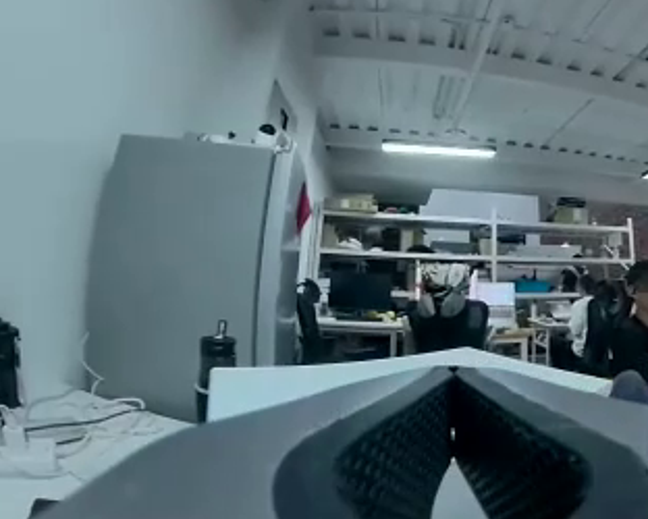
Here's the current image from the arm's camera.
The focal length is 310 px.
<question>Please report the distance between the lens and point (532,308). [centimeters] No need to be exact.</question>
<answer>293 cm.</answer>
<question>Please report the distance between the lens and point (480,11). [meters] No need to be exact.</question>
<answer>It's 1.49 m away.</answer>
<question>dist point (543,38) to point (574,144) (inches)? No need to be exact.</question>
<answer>Roughly 78 in in a straight line.</answer>
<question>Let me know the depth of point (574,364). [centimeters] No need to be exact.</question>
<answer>About 217 cm.</answer>
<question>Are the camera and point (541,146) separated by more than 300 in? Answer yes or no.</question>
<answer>No.</answer>
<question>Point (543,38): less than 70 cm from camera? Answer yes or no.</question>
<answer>No.</answer>
